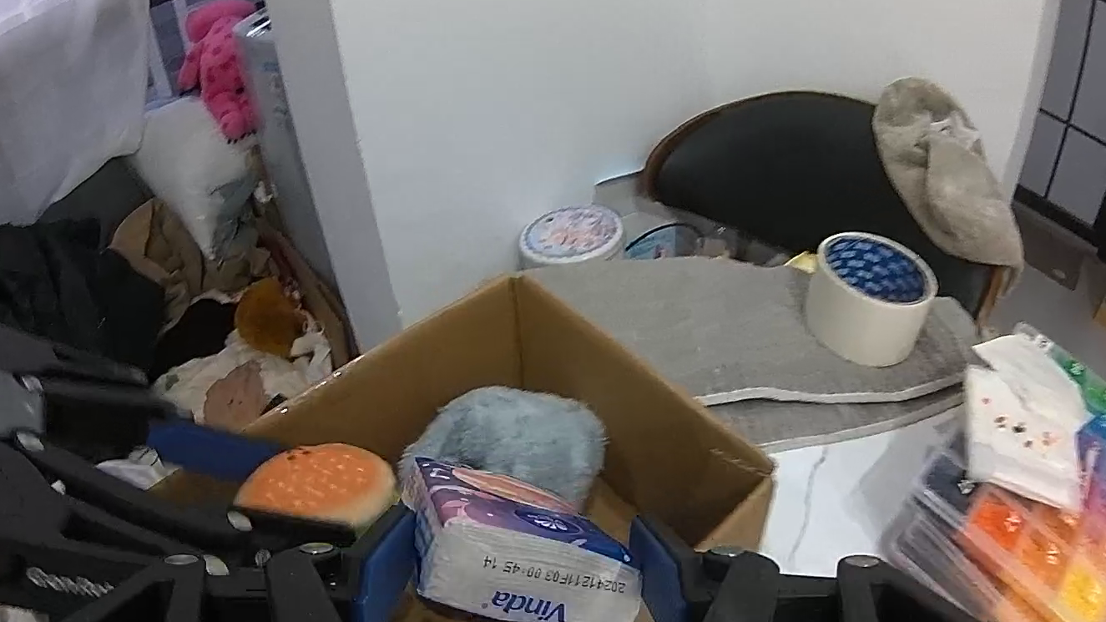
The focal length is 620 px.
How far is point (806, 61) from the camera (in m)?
0.74
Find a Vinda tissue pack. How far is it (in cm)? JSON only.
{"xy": [516, 556], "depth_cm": 12.1}
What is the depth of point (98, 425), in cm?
17.2
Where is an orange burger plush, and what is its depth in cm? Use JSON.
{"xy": [315, 489], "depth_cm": 19.4}
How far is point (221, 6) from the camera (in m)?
1.32
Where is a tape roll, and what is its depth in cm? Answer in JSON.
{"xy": [875, 297], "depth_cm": 34.5}
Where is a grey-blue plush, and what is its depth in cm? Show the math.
Location: (507, 431)
Opposite edges: (425, 429), (605, 457)
Size in the image = sqrt((605 - 425)^2 + (457 - 429)^2) = 182 px
Physical size ≈ 7.8 cm
Depth = focal length * physical size / size in the image = 620 * 7.8 / 182 = 26.6 cm
